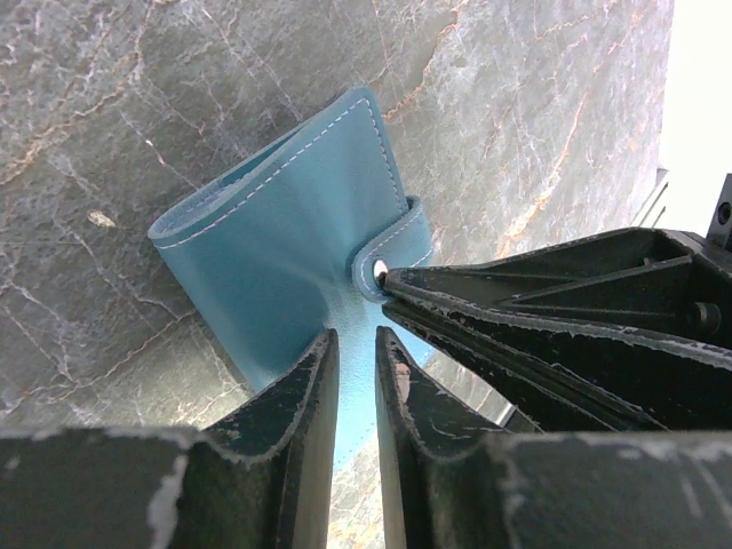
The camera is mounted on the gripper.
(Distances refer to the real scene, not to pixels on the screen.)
* **Euclidean distance pixel (394, 229) to pixel (22, 191):** 10 cm
* **Euclidean distance pixel (368, 212) to pixel (366, 41):** 6 cm
* **pixel (73, 265) ↔ pixel (213, 56) distance:** 6 cm
* **pixel (394, 229) depth (from camera):** 16 cm
* **pixel (366, 41) camera range:** 16 cm
* **pixel (368, 212) depth value:** 15 cm
